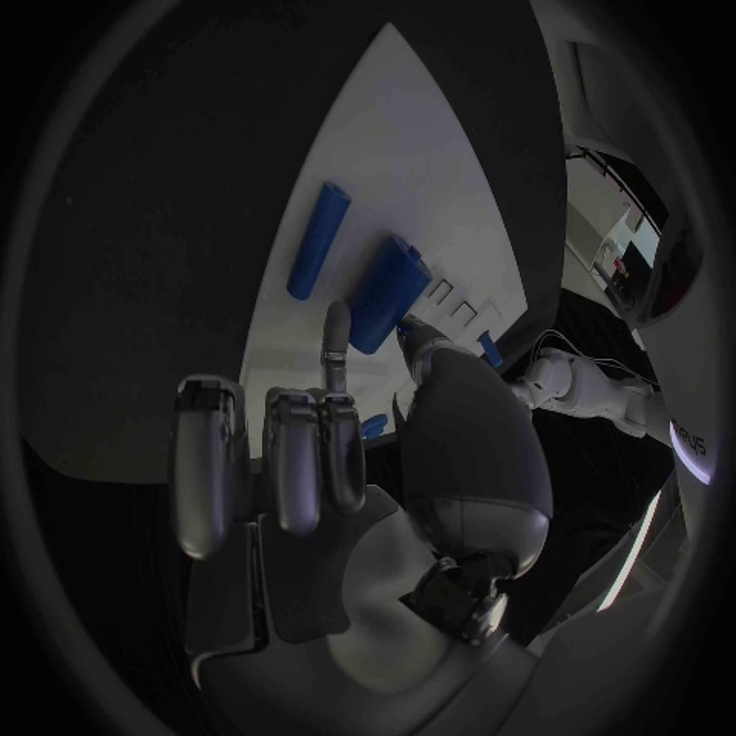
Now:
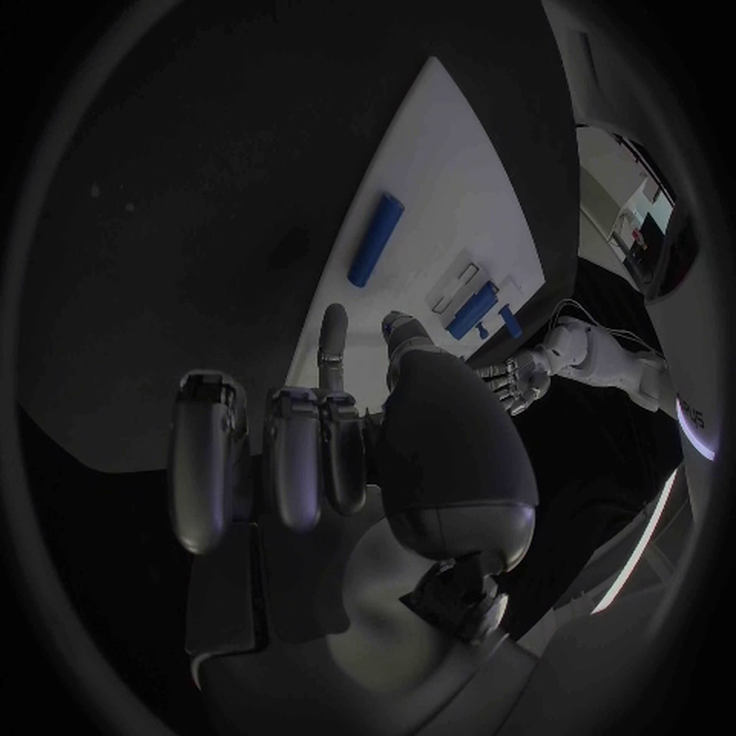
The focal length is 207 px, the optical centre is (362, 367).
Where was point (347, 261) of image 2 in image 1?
[286, 267]
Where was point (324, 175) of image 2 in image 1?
[258, 162]
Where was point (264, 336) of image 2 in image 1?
[203, 350]
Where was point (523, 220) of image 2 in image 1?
[505, 235]
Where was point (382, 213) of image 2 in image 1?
[324, 207]
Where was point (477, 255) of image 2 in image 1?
[451, 272]
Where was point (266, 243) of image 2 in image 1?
[195, 241]
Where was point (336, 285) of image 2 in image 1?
[276, 297]
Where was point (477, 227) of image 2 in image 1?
[451, 238]
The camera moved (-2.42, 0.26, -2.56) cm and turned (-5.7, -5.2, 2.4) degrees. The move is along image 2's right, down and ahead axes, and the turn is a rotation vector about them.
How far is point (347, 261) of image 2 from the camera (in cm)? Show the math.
Match in image 1: (286, 267)
Lens distortion: too large to triangulate
Estimated depth ≈ 13.5 cm
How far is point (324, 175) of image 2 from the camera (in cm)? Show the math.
Match in image 1: (258, 162)
Lens distortion: too large to triangulate
Estimated depth ≈ 9.1 cm
